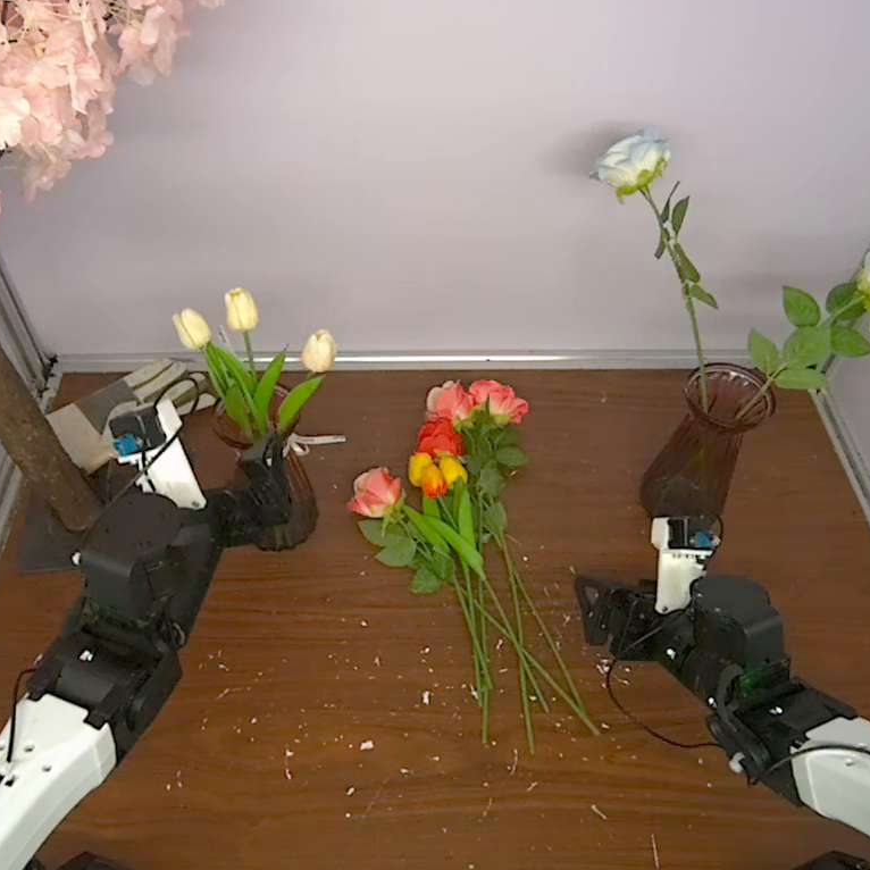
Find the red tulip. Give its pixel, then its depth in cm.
(441, 437), 107.8 cm
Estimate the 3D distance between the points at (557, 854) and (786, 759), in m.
0.294
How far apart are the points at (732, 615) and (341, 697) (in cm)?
43.8
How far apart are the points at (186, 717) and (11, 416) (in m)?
0.375
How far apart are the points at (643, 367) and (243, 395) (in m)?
0.635
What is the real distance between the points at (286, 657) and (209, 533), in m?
0.333
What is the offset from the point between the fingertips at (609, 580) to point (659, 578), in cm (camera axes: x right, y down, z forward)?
2.0, -1.9, -9.7
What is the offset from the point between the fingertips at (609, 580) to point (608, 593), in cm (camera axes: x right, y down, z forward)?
-2.8, -0.6, -9.7
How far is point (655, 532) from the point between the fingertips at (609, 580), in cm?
10.2
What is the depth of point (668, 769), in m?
0.859
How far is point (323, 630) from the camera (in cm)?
96.7
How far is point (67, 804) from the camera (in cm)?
51.8
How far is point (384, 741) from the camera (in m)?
0.880
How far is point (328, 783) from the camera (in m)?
0.852
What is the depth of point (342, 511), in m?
1.050
